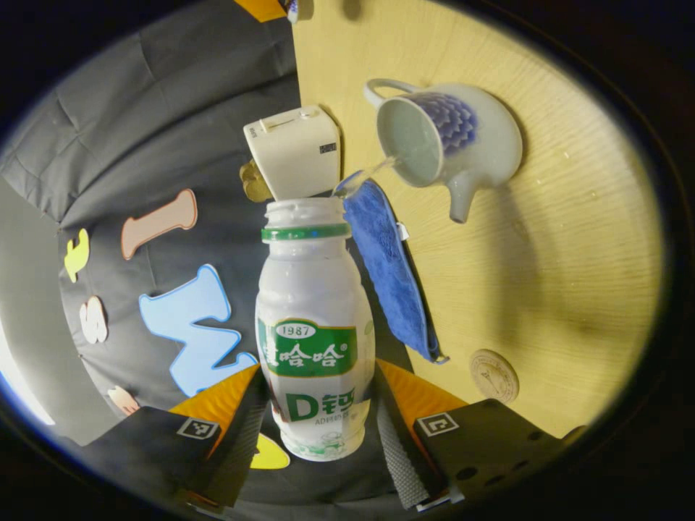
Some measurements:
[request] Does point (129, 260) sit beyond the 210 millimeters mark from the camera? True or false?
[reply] True.
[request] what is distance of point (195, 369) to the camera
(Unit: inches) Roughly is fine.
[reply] 19
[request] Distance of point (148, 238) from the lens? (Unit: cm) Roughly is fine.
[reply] 54
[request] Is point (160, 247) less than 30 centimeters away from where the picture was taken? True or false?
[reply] False.
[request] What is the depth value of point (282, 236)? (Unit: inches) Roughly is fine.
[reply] 3
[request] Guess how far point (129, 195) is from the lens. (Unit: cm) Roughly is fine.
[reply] 56
